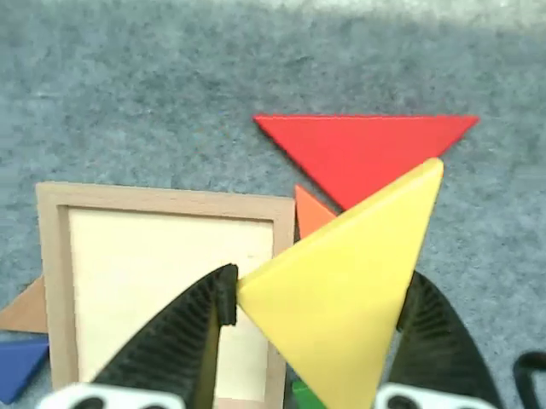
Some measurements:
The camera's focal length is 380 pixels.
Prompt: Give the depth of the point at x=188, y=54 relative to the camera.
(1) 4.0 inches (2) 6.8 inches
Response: 2

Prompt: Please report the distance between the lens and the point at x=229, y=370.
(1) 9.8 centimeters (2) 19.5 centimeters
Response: 2

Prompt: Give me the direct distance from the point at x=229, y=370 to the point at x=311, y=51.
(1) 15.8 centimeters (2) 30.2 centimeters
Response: 1

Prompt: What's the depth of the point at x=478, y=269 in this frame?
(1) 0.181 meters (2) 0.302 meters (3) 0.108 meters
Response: 1

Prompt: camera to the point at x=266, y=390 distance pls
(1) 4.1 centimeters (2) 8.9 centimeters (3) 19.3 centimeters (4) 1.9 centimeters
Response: 3

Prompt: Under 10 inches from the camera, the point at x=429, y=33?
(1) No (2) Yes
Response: 2

